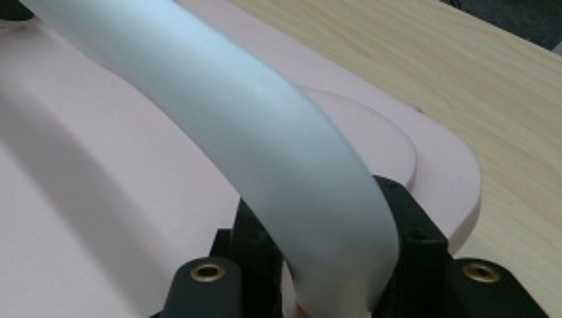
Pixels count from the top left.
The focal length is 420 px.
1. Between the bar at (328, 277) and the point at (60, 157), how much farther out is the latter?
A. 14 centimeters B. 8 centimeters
B
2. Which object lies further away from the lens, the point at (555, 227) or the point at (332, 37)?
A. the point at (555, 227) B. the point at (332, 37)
B
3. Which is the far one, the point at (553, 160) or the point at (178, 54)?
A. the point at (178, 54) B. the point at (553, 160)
B
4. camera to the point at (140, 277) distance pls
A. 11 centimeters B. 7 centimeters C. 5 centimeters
A
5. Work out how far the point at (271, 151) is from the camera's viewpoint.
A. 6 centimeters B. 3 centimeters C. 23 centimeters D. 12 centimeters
A
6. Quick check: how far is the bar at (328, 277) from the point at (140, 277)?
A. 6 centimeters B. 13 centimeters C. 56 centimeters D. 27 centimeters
A
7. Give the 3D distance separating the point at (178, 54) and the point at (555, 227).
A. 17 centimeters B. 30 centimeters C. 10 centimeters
B
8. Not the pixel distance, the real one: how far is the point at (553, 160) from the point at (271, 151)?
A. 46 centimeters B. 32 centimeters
B
